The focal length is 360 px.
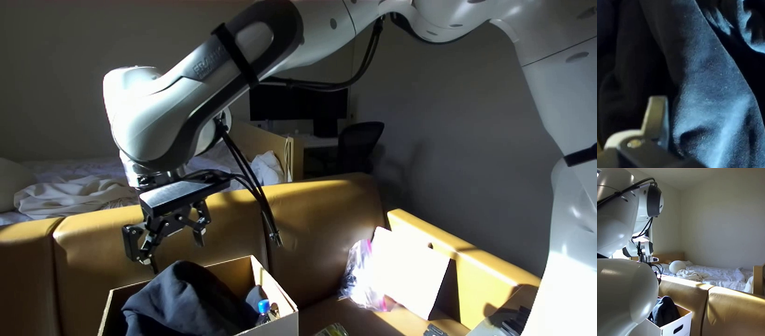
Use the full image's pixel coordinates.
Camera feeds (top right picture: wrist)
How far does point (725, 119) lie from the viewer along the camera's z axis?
36.5 cm

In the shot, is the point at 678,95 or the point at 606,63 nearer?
the point at 678,95

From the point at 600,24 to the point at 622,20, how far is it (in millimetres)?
26

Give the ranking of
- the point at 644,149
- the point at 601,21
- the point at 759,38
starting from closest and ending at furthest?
the point at 644,149
the point at 759,38
the point at 601,21

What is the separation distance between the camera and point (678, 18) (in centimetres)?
37.7

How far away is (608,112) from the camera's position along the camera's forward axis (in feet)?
1.419

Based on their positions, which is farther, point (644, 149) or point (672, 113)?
point (672, 113)

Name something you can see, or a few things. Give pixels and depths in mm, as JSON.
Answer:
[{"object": "clothing", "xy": [717, 80], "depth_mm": 364}]

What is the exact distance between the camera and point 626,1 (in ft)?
1.421

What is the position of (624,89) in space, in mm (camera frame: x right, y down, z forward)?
(-67, 6, 426)

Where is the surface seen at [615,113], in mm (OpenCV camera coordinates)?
(-77, 35, 427)

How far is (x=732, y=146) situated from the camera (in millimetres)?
376

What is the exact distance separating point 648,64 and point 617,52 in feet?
0.149

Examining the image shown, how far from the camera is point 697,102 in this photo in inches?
14.12

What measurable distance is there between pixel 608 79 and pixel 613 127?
6.1cm

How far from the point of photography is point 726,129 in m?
0.367

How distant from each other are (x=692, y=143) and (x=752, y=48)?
0.117 m

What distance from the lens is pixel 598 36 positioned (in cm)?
43.9
